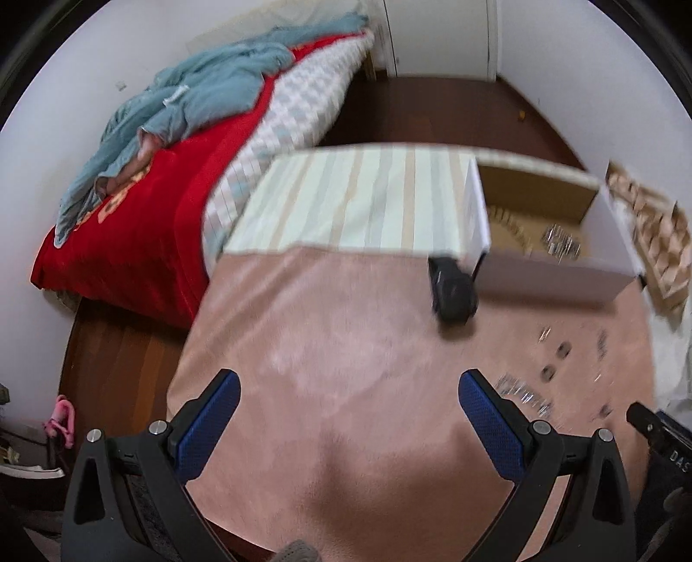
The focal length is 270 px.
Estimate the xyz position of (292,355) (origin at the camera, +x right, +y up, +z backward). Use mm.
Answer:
(-52, -57, -237)

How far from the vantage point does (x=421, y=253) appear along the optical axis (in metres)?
0.263

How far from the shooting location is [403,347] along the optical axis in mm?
223

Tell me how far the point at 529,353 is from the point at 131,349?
1.300m

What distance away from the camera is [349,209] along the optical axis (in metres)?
0.307

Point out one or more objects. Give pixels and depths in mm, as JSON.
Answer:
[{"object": "striped cloth", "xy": [358, 202], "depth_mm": 309}, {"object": "blue garment", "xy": [194, 100], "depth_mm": 440}, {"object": "red blanket", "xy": [143, 225], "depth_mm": 329}]

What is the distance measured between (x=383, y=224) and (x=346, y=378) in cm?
17.1

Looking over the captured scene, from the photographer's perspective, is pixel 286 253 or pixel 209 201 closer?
pixel 286 253

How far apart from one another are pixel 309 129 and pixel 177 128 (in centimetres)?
37.0

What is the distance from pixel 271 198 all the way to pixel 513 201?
31.5 cm

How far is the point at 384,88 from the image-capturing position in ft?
4.797

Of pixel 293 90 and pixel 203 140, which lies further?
pixel 293 90

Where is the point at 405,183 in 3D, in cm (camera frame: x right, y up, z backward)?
(7.2, 14.0, -31.4)

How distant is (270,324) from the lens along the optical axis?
255mm

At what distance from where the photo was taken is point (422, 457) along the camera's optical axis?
176 millimetres

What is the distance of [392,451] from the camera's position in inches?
7.22

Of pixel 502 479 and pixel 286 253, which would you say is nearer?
pixel 502 479

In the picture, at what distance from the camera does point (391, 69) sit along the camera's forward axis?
155.6cm
